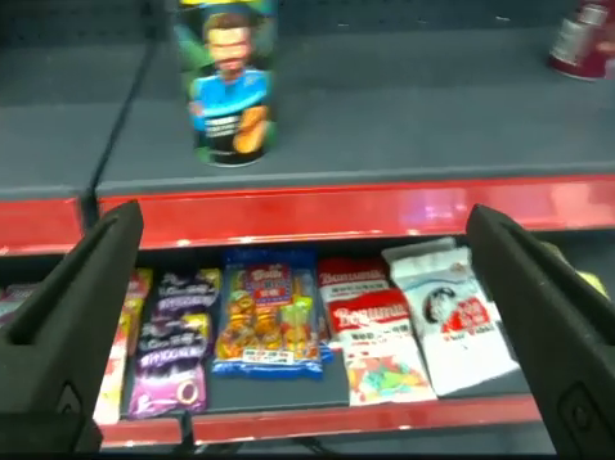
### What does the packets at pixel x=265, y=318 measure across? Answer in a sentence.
The packets at pixel x=265, y=318 is roughly 6.4 inches across.

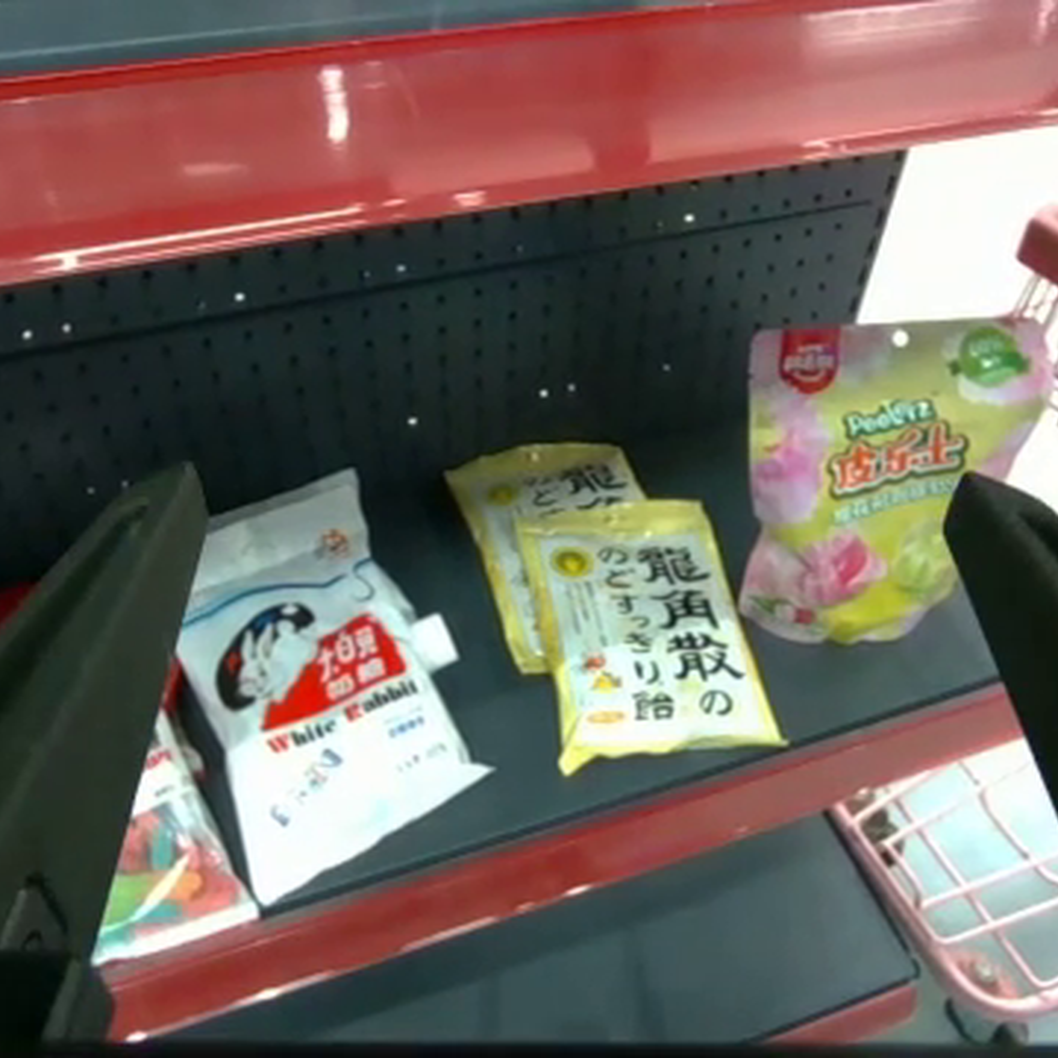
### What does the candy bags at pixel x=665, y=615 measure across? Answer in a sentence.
The candy bags at pixel x=665, y=615 is roughly 4.9 inches across.

